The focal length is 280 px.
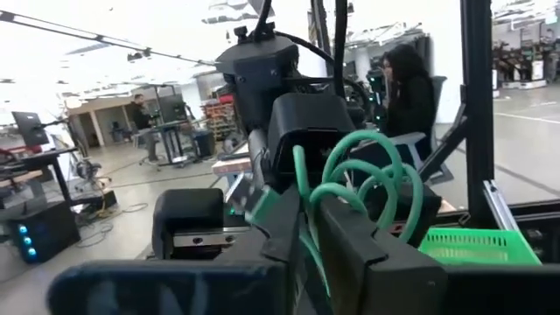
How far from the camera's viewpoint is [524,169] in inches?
114.24

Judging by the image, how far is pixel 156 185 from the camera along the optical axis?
5121 mm

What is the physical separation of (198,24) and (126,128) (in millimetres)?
2291

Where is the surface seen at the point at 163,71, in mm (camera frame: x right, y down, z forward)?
(-2112, -1582, 5014)

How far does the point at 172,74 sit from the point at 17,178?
2719 millimetres

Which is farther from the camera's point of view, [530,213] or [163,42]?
[163,42]

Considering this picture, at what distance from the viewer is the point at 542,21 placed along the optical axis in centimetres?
471.8

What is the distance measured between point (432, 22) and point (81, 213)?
592.8cm

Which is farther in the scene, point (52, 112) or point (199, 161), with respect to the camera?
point (199, 161)

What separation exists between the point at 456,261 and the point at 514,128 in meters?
4.610

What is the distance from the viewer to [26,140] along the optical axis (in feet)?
11.805

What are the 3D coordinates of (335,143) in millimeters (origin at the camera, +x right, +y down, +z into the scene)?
(33, -11, 175)

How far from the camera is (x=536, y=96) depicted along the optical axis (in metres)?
4.950

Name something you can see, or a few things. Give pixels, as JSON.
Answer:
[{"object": "green cable", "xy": [381, 185]}]

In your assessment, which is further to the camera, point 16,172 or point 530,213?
point 16,172

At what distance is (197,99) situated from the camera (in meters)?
5.188

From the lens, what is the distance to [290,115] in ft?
0.569

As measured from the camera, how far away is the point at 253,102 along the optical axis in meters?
0.224
